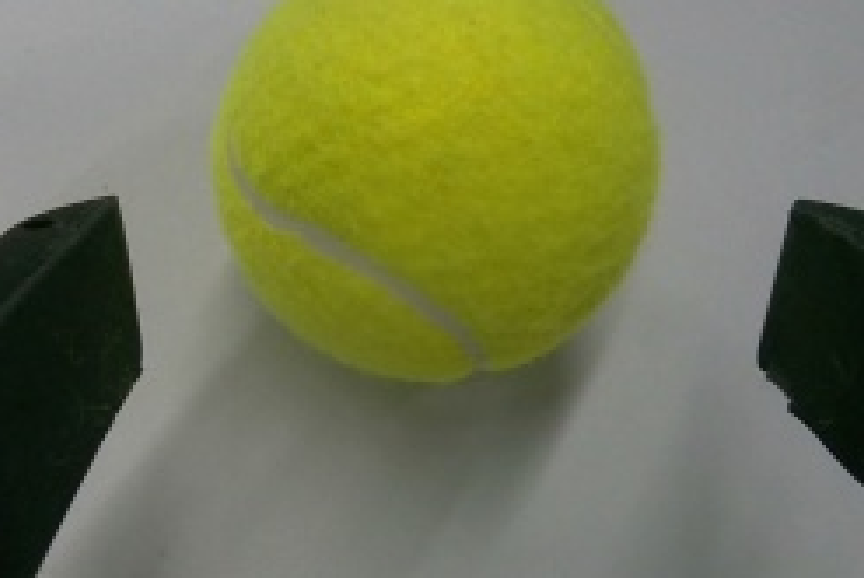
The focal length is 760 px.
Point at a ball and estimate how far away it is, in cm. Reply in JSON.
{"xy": [442, 155], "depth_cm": 9.0}
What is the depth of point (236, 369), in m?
0.132
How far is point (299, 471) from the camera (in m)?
0.126
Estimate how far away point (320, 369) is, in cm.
13.5
